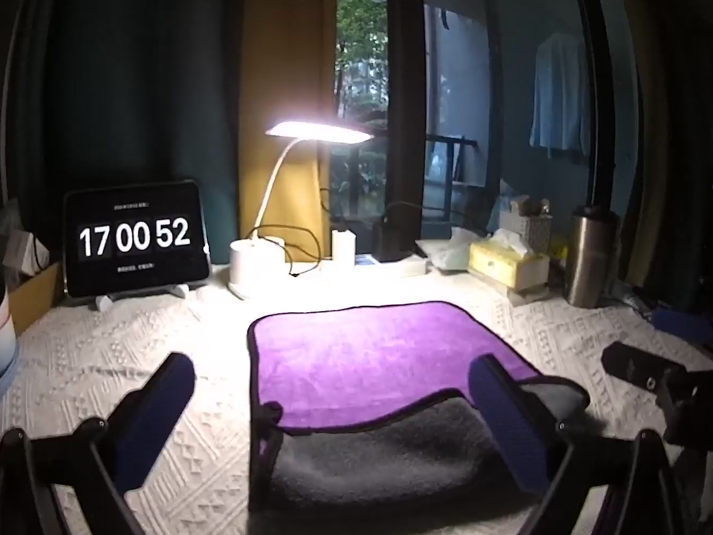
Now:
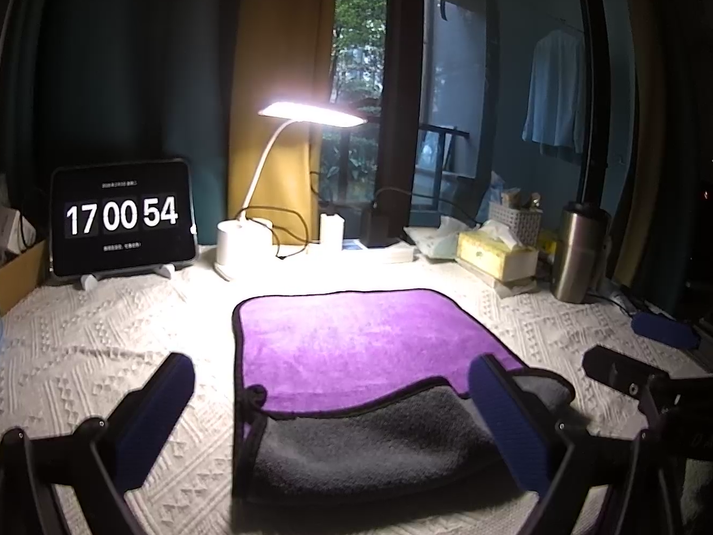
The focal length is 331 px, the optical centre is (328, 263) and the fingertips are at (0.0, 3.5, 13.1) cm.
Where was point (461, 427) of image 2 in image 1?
[475, 438]
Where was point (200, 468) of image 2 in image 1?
[218, 484]
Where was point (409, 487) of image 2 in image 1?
[425, 499]
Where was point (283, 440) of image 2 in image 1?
[299, 455]
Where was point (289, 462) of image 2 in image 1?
[305, 477]
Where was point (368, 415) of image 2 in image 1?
[383, 429]
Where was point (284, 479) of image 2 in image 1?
[300, 493]
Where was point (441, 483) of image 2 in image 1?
[456, 494]
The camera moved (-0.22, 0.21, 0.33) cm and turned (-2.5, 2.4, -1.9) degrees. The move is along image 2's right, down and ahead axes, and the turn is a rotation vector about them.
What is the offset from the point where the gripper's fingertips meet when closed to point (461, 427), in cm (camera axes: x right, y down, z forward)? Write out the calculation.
Match in image 1: (475, 438)
Lens distortion: too large to triangulate
Depth ≈ 18.7 cm
Right of the camera ≈ 8.9 cm
Down from the camera ≈ 10.9 cm
From the fingertips = (right, down, depth) − fingertips = (8.9, 10.9, 18.7) − (0.0, 3.5, 13.1) = (8.9, 7.4, 5.6) cm
Between the fingers? no
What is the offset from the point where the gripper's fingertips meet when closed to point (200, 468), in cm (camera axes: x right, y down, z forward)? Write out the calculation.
Match in image 1: (218, 484)
Lens distortion: too large to triangulate
Depth ≈ 18.0 cm
Right of the camera ≈ -8.6 cm
Down from the camera ≈ 13.9 cm
From the fingertips = (right, down, depth) − fingertips = (-8.6, 13.9, 18.0) − (0.0, 3.5, 13.1) = (-8.6, 10.4, 4.9) cm
Between the fingers? no
